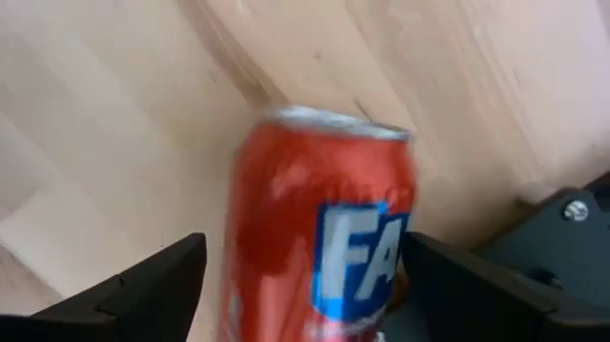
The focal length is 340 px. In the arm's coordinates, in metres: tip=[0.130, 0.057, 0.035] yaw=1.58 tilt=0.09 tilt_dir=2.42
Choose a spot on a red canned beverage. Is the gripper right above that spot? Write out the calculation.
Red canned beverage: pixel (322, 247)
Going straight down, the gripper lands at: (311, 243)
Offset right in the image ≈ 0.002 m
Offset up in the image ≈ 0.001 m
Image right, in the arm's axes = (cos(yaw), sin(yaw)) = (cos(1.58), sin(1.58)) = (-0.009, 1.000)
Image up, in the arm's axes = (-sin(yaw), cos(yaw)) = (-1.000, -0.009)
Move = offset right × image right + offset up × image up = 0.002 × (-0.009, 1.000) + 0.001 × (-1.000, -0.009) = (-0.001, 0.002) m
Goal = tip + move = (0.130, 0.057) + (-0.001, 0.002) = (0.129, 0.059) m
Length of the move = √((-0.001)² + 0.002²) = 0.002 m
Lined up (within 0.02 m)? 0.002 < 0.02, so yes
